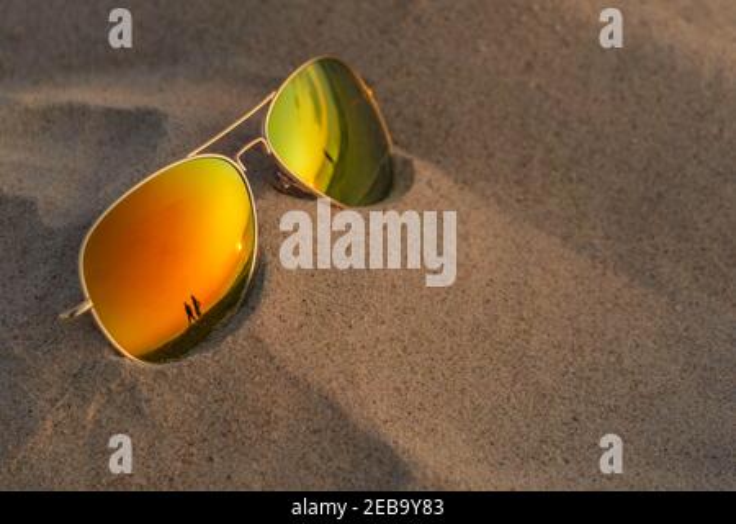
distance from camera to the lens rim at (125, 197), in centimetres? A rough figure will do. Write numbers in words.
Forty centimetres.

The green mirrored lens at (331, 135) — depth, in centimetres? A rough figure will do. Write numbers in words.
Forty-seven centimetres.

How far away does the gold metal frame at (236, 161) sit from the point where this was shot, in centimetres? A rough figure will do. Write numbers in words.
Forty-four centimetres.

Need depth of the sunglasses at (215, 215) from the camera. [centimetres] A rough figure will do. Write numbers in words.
Forty-two centimetres.

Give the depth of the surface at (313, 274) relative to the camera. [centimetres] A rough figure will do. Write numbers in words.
Forty-two centimetres.

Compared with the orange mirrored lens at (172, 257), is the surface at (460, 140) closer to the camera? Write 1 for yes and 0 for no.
0

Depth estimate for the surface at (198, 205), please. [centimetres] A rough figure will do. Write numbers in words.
Forty-two centimetres.

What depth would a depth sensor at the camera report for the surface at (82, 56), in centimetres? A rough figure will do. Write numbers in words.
Fifty-two centimetres.

